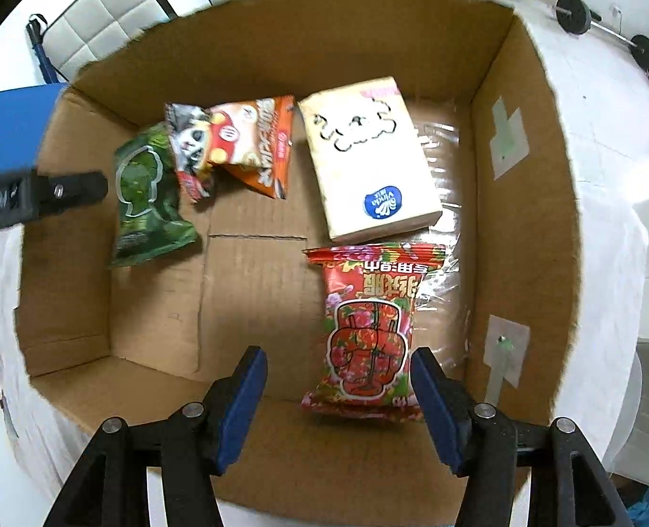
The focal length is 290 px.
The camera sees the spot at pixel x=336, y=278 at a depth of 16.9 cm.
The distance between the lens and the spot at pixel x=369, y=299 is 16.4 cm.
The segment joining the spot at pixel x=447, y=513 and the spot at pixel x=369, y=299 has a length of 12.2 cm.
